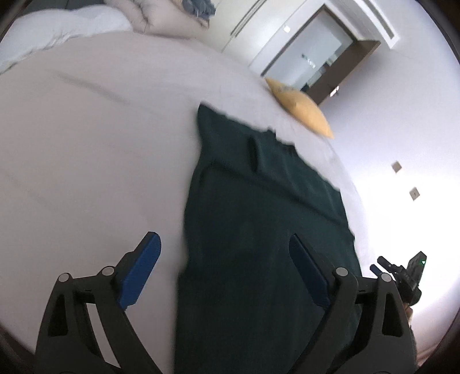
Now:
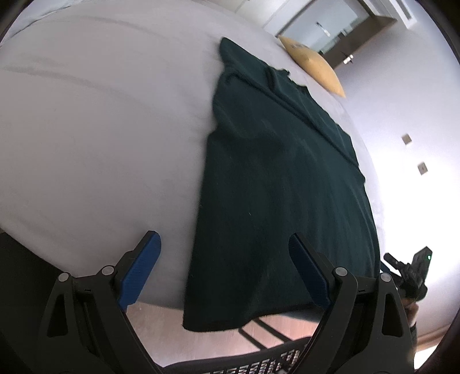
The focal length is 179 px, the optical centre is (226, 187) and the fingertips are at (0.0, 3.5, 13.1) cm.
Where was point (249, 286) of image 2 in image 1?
out of view
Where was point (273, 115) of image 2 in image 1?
[254, 212]
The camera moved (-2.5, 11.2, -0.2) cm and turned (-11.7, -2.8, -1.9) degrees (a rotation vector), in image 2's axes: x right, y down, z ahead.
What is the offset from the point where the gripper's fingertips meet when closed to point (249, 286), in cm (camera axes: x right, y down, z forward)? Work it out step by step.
Match in image 1: out of view, so can't triangulate
Estimated depth ≈ 14.5 cm
Right of the camera ≈ 2.1 cm
Down from the camera ≈ 9.1 cm
Offset = (right, down, depth) - fingertips = (2.1, 9.1, 14.5) - (0.0, 3.5, 13.1) = (2.1, 5.6, 1.4) cm
Between the fingers? no
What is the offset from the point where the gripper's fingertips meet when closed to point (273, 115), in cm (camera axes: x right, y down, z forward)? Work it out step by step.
Match in image 1: (254, 212)
Lens distortion: too large to triangulate
Estimated depth ≈ 29.6 cm
Right of the camera ≈ 8.5 cm
Down from the camera ≈ -13.0 cm
Offset = (right, down, depth) - fingertips = (8.5, -13.0, 29.6) - (0.0, 3.5, 13.1) = (8.5, -16.5, 16.5) cm
Between the fingers? no
